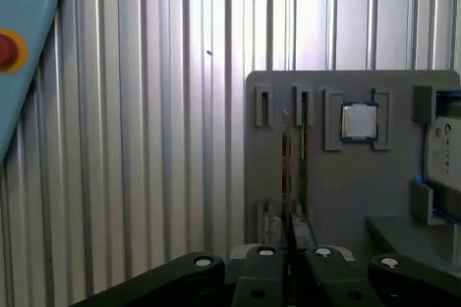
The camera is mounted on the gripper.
Tell me the width of the square silver processor located at (358, 116) in the real world.
(1) 2.2 centimeters
(2) 3.3 centimeters
2

From the camera, how far is the square silver processor located at (358, 116)?
(1) 35.8 centimeters
(2) 25.0 centimeters
(3) 51.2 centimeters
1

